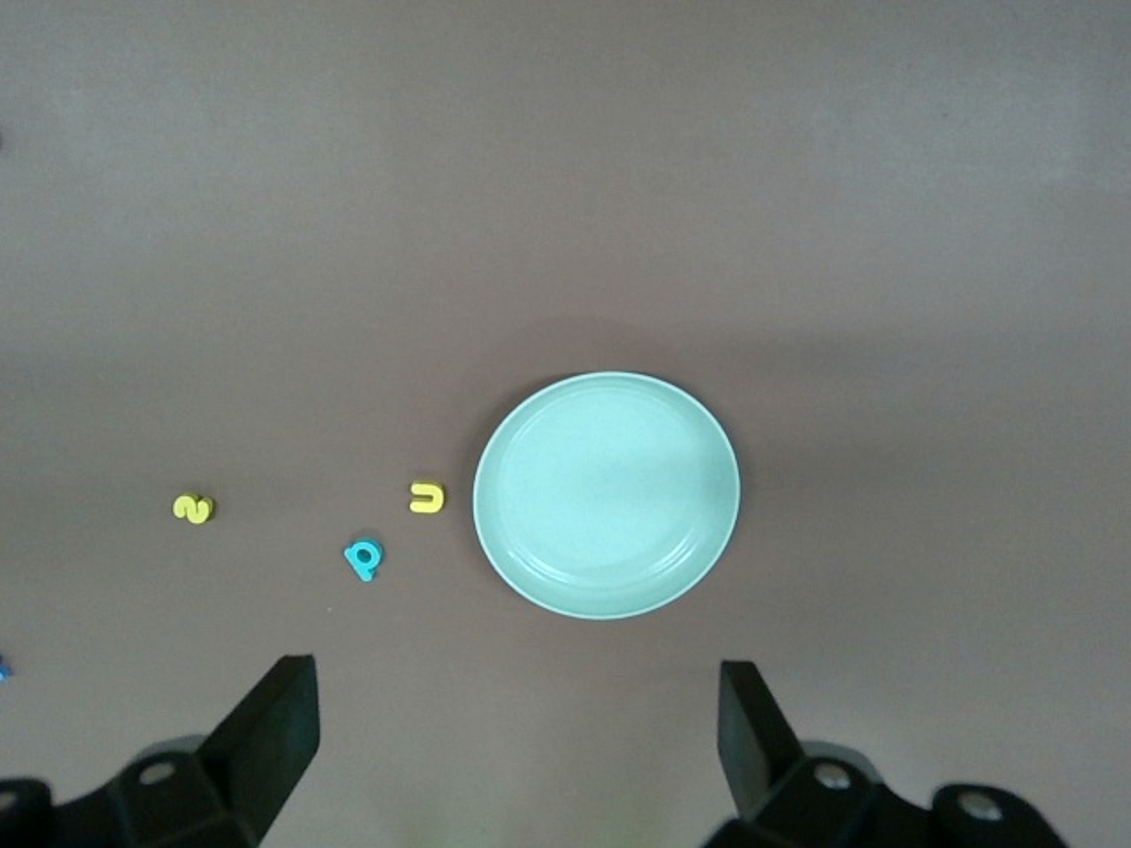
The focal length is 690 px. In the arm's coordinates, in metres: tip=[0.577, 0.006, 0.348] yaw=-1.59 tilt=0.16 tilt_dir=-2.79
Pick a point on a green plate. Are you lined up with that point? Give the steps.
Green plate: pixel (605, 495)
Going straight down, the gripper lands at: (521, 382)
Error right in the image ≈ 0.063 m
Error up in the image ≈ -0.090 m
Image right, in the arm's axes = (cos(yaw), sin(yaw)) = (cos(-1.59), sin(-1.59)) = (-0.019, -1.000)
Image up, in the arm's axes = (-sin(yaw), cos(yaw)) = (1.000, -0.019)
Move = error right × image right + error up × image up = 0.063 × (-0.019, -1.000) + (-0.090) × (1.000, -0.019) = (-0.091, -0.061) m
New position = tip + move = (0.577, 0.006) + (-0.091, -0.061) = (0.486, -0.055) m
Length of the move = √((-0.091)² + (-0.061)²) = 0.110 m
Lined up (within 0.02 m)? 0.110 ≥ 0.02, so no
